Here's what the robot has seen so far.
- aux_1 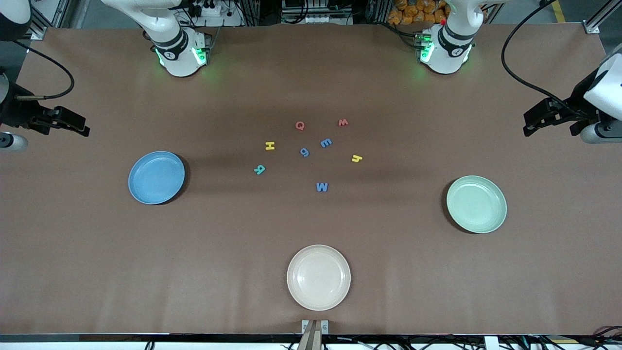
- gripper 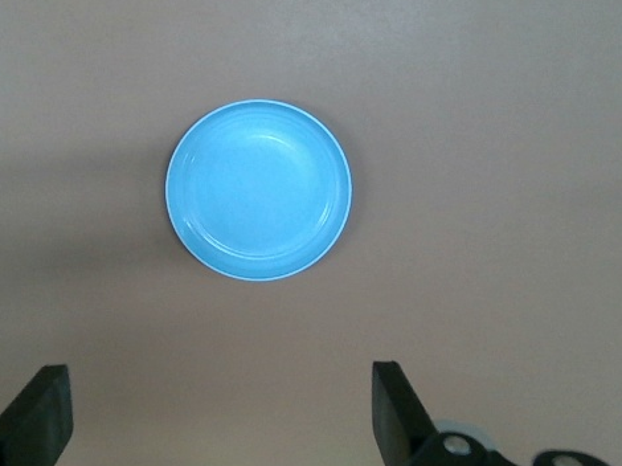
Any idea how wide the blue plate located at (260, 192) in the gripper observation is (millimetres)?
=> approx. 197 mm
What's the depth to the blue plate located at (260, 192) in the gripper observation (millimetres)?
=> approx. 562 mm
